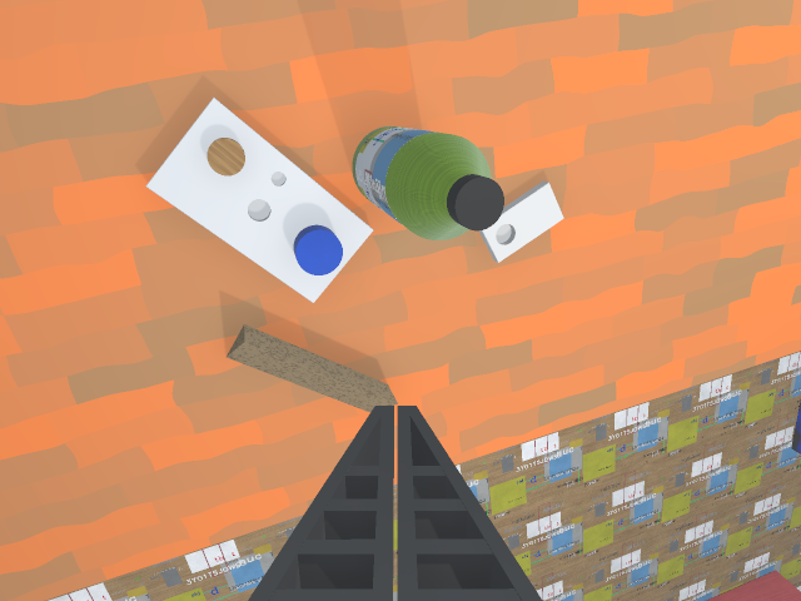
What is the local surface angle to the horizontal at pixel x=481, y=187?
0 degrees

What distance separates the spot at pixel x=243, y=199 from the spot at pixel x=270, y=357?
5 inches

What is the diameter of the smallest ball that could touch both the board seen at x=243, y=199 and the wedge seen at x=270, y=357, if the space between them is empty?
2 inches

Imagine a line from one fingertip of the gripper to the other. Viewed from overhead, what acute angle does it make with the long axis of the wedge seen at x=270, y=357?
32 degrees

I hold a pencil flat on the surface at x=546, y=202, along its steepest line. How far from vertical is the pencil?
90 degrees

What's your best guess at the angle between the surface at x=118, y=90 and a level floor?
0 degrees

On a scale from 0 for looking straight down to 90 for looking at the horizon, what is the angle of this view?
26 degrees

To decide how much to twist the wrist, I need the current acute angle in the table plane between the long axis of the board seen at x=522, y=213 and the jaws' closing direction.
31 degrees

